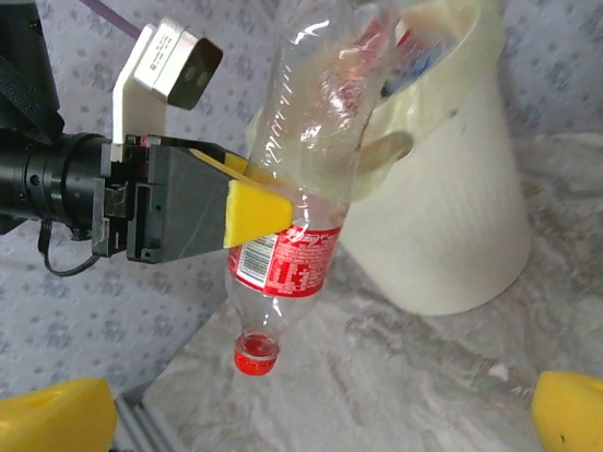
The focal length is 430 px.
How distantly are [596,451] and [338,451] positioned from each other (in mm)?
460

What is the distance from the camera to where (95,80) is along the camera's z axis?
2.206 ft

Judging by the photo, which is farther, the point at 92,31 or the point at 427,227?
the point at 92,31

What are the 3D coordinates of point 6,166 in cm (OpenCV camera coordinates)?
(-16.6, -3.4, 24.6)

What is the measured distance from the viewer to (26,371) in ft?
2.299

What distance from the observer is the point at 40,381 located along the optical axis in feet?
2.302

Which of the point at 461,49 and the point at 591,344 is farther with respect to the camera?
the point at 591,344

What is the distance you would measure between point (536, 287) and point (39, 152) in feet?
1.647

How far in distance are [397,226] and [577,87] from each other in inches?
15.61

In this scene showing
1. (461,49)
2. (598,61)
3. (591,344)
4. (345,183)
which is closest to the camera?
(345,183)

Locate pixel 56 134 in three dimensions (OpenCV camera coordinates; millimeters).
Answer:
(-141, -52, 251)

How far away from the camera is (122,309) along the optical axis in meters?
0.778

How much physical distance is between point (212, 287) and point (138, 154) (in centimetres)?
67.4

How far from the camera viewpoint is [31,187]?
0.247 metres

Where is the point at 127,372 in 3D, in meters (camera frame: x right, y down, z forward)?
(-0.324, 0.274, 0.799)

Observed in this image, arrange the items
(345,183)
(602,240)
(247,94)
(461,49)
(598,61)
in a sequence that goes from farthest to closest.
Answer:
1. (247,94)
2. (598,61)
3. (602,240)
4. (461,49)
5. (345,183)

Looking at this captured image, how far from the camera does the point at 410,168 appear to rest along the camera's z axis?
0.379 meters

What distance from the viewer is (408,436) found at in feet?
1.459

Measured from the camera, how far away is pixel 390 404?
0.482m

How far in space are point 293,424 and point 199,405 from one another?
0.191 m

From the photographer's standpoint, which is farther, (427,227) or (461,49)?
(427,227)

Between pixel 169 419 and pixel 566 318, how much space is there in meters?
0.579

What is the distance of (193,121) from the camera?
0.810 m
